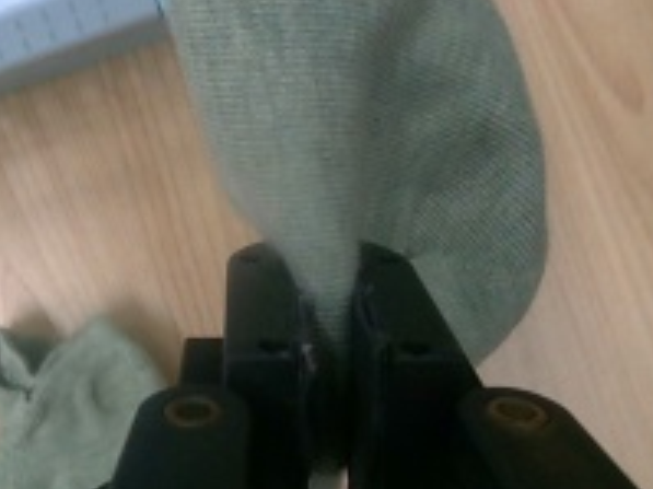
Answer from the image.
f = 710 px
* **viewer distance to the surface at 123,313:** 23.0 cm
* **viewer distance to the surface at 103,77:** 22.7 cm
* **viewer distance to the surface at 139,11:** 15.2 cm
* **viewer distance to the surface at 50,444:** 20.8 cm
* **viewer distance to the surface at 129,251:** 23.0 cm
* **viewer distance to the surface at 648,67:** 26.7 cm
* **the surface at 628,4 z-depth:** 26.5 cm
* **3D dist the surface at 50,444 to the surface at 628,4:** 24.4 cm
